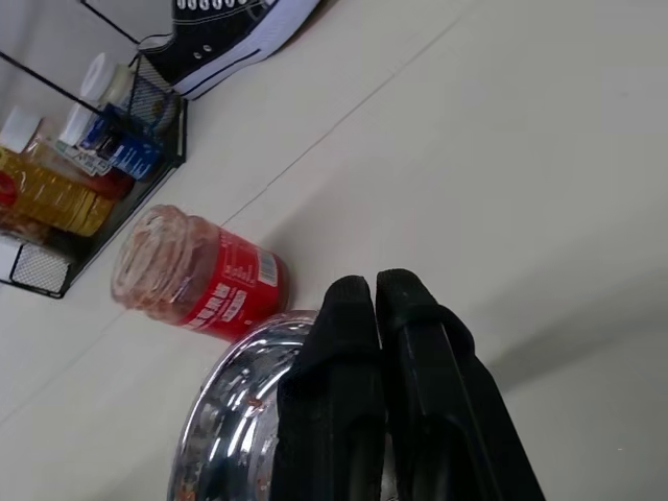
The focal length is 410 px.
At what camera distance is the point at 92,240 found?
0.57m

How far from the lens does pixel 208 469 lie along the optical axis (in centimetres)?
19.5

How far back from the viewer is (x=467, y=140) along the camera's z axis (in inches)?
8.05

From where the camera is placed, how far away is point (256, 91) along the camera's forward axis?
40.5 centimetres

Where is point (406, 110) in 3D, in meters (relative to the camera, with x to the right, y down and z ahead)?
(0.046, -0.084, 0.245)

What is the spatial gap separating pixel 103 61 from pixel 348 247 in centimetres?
42.9

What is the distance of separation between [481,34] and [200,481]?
0.906ft

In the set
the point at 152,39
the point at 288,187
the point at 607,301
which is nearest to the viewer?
the point at 607,301

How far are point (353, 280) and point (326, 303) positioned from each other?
11 mm

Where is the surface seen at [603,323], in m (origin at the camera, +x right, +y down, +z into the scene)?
(0.090, 0.024, 0.134)

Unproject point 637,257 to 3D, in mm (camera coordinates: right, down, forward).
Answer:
(102, 2, 135)

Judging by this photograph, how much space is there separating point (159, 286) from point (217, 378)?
0.05 m

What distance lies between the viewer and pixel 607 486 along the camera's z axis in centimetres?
11.7

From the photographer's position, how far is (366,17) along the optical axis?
322 mm

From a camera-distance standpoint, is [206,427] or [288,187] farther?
[288,187]

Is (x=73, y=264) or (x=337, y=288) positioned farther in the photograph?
(x=73, y=264)

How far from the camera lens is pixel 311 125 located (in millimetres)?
309

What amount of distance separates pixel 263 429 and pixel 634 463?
0.14m

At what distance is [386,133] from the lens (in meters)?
0.25

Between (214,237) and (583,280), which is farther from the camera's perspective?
(214,237)

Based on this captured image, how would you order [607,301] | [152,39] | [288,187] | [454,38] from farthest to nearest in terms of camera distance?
1. [152,39]
2. [288,187]
3. [454,38]
4. [607,301]

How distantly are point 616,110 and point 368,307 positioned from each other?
150 millimetres

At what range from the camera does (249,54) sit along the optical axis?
1.371 feet
